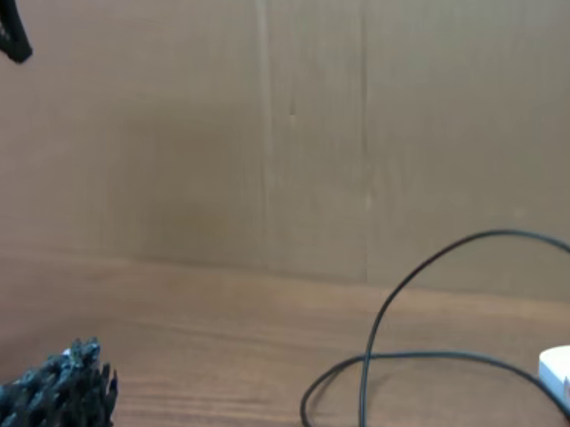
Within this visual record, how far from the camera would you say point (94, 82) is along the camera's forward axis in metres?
0.783

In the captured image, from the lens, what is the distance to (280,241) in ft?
2.391

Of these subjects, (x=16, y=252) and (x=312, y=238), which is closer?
(x=312, y=238)

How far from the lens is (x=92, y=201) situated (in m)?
0.847

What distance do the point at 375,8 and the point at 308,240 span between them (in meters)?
0.321

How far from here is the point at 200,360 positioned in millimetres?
551

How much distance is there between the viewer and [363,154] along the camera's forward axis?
2.110 ft

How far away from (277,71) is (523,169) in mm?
338

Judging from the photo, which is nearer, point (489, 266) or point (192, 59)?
point (489, 266)

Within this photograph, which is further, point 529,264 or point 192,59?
point 192,59

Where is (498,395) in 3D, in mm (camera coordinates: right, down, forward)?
(197, 168, 440)

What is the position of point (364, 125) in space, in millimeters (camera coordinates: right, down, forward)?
(104, -114, 632)

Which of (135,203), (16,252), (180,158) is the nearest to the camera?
(180,158)

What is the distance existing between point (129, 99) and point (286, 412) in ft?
1.694

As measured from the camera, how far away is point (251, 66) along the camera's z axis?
26.53 inches

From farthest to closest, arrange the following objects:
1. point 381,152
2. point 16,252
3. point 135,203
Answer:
1. point 16,252
2. point 135,203
3. point 381,152

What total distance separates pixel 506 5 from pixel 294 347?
0.451m

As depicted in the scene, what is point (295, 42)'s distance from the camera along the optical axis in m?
0.639

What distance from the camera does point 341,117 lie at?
64.1 centimetres

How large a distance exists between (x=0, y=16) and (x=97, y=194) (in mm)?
454

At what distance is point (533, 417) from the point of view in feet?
1.335

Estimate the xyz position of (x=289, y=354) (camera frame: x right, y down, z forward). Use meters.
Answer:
(0.007, 0.149, 0.541)

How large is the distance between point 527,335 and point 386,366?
16.7 centimetres
